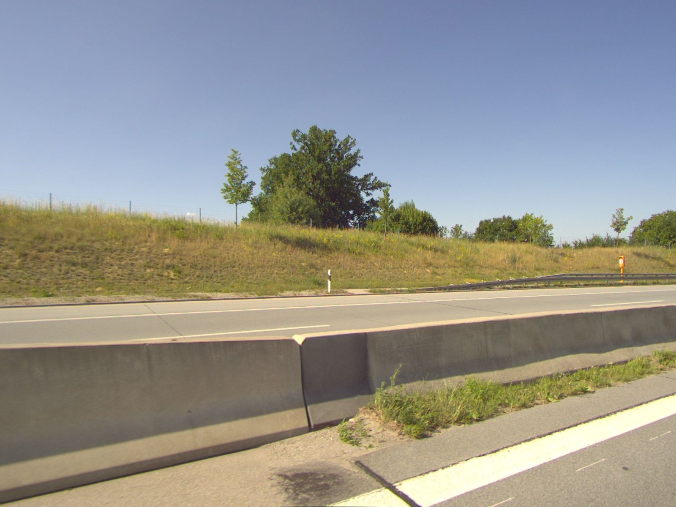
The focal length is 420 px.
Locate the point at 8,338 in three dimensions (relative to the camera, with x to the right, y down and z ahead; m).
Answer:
(-6.14, 1.51, 7.60)

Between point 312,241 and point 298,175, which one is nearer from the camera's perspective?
point 312,241

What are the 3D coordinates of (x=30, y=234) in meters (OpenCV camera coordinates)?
(-13.83, -0.82, 18.45)

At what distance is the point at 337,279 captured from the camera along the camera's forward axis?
22470 mm

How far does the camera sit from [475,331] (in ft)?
16.7

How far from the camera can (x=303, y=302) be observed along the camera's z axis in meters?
14.2

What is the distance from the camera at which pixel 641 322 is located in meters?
7.02

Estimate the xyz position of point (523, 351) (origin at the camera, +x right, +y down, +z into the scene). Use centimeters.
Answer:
(241, 123, 546)

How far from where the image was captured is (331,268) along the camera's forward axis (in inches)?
947

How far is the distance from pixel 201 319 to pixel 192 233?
47.5ft

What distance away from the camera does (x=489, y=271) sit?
30.6m

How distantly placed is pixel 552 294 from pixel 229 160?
1873 centimetres

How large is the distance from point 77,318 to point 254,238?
15206 mm

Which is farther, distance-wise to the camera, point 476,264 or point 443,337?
point 476,264

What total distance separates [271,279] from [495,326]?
648 inches

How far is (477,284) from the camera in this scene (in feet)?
81.9

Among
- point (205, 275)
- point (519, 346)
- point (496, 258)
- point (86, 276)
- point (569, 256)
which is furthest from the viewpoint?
point (569, 256)

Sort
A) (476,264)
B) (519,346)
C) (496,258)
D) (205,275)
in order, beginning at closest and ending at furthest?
(519,346) < (205,275) < (476,264) < (496,258)

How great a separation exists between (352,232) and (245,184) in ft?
32.4

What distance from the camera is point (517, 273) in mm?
31427

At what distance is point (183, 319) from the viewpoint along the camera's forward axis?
1023 cm

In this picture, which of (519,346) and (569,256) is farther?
(569,256)

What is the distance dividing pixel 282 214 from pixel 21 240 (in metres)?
36.4
